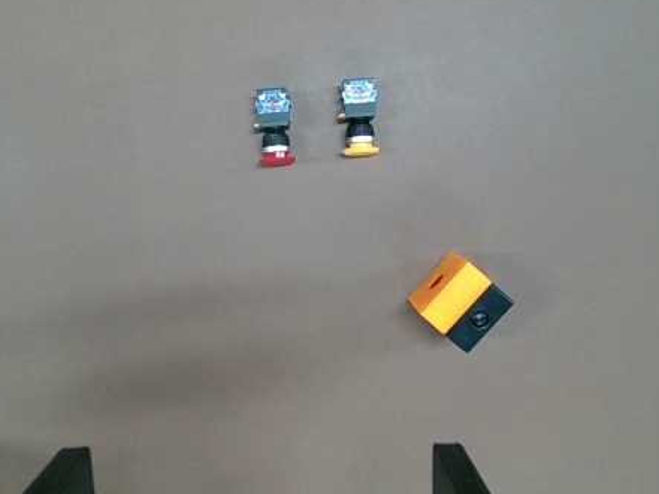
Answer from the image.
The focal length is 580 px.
What's the range from the camera to pixel column 257, row 444?
A. 67.3 cm
B. 115.7 cm
C. 342.5 cm
D. 199.1 cm
=> A
Compare the depth of pixel column 351, row 267 and pixel column 462, row 482. Which is farther?
A. pixel column 351, row 267
B. pixel column 462, row 482
=> A
Find the distance between pixel column 368, row 352 and the camera.
A. 66.3 cm
B. 33.3 cm
=> A
Let me know the depth of pixel column 159, row 57.
A. 239.3 cm
B. 30.6 cm
C. 120.6 cm
D. 60.8 cm
=> D
